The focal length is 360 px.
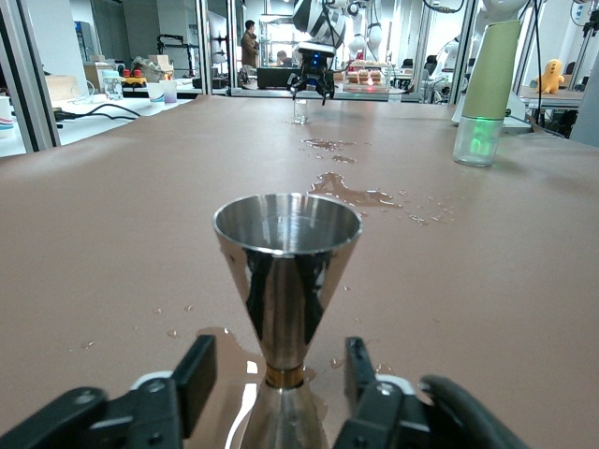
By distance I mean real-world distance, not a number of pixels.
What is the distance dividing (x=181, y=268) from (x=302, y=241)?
202 mm

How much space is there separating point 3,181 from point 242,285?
0.559m

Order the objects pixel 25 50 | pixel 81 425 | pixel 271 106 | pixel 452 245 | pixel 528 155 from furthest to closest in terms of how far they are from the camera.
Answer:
pixel 271 106
pixel 528 155
pixel 25 50
pixel 452 245
pixel 81 425

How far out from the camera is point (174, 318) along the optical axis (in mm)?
248

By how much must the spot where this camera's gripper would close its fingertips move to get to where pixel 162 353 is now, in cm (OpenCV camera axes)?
(-7.5, 1.3, 5.5)

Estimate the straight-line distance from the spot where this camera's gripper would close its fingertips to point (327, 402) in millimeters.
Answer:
47

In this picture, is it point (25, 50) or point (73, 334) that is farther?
point (25, 50)

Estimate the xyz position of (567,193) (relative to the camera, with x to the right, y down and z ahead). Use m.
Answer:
(0.390, -0.052, 0.529)

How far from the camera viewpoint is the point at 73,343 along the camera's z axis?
0.732 feet

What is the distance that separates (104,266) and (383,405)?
0.280 meters

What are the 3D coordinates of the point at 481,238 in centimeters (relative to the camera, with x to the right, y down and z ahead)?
(19.0, 1.0, 38.3)

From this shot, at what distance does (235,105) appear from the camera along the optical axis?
4.670 feet

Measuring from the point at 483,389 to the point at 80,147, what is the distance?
75.9 centimetres

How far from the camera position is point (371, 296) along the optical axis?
0.915 feet

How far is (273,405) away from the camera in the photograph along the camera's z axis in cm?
15.7

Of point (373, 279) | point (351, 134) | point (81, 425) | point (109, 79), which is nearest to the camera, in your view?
point (81, 425)

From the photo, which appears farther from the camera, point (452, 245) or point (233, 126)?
point (233, 126)

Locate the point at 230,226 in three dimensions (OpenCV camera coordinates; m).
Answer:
(-0.024, -0.001, 0.124)

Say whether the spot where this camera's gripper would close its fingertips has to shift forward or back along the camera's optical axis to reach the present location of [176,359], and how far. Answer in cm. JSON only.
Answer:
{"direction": "forward", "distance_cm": 5.0}

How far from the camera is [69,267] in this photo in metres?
0.303

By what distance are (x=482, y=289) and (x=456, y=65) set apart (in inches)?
66.01

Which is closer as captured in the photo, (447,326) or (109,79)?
(447,326)

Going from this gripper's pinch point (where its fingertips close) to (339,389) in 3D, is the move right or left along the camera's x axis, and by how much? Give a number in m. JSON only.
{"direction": "right", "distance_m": 0.031}

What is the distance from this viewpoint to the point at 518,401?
195mm

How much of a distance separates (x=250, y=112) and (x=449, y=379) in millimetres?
1166

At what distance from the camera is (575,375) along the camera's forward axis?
21.3cm

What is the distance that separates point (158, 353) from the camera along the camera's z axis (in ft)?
0.718
